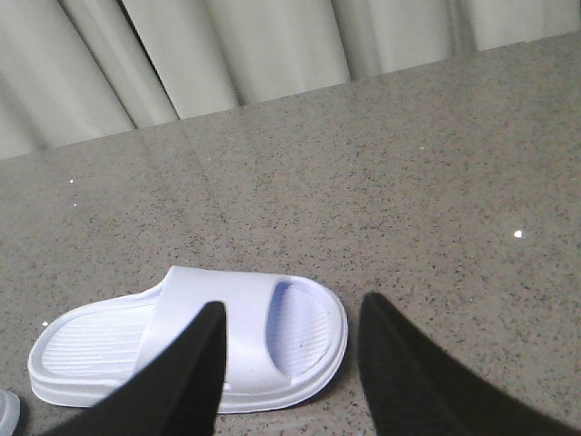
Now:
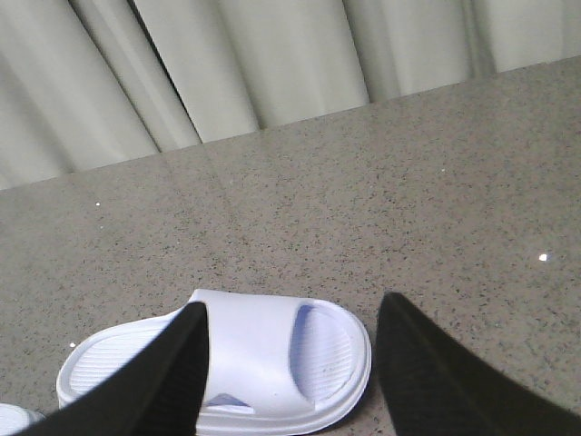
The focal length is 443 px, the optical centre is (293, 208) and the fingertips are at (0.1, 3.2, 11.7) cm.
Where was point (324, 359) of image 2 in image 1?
[301, 334]
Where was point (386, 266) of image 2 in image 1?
[364, 243]
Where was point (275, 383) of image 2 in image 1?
[251, 359]
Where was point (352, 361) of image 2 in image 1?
[329, 336]
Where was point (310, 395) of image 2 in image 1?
[287, 370]
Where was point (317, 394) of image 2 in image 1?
[293, 369]
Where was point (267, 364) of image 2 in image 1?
[243, 341]
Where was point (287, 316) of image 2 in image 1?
[264, 293]
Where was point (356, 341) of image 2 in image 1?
[333, 317]
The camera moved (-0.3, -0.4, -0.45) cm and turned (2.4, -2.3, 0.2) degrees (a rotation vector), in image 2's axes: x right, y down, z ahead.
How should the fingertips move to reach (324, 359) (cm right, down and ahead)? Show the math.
In image 1: (301, 334)
Lens distortion: small
Without the rotation = (301, 334) rotated by (-2.4, 2.3, -0.2) degrees = (320, 354)
Shift in y = 354 - 359 = -5 px, too small to triangulate
Depth by eye ≈ 29.5 cm
Right of the camera = (x - centre x) · depth / focal length = (324 - 293) · 29.5 / 443 = 2.1 cm
Down from the camera = (y - centre y) · depth / focal length = (359 - 208) · 29.5 / 443 = 10.1 cm
From the fingertips = (right, down, depth) - fingertips = (2.1, 10.1, 29.5) - (0.1, 3.2, 11.7) = (2.0, 6.9, 17.8) cm
Is that point where the fingertips would close? no
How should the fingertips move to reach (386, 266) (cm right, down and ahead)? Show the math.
In image 1: (364, 243)
Lens distortion: small
Without the rotation = (364, 243) rotated by (-2.4, 2.3, -0.2) degrees = (383, 262)
Shift in y = 262 - 266 = -4 px, too small to triangulate
Depth by eye ≈ 37.1 cm
Right of the camera = (x - centre x) · depth / focal length = (386 - 293) · 37.1 / 443 = 7.8 cm
Down from the camera = (y - centre y) · depth / focal length = (266 - 208) · 37.1 / 443 = 4.9 cm
From the fingertips = (right, down, depth) - fingertips = (7.8, 4.9, 37.1) - (0.1, 3.2, 11.7) = (7.7, 1.7, 25.4) cm
Is that point where the fingertips would close? no
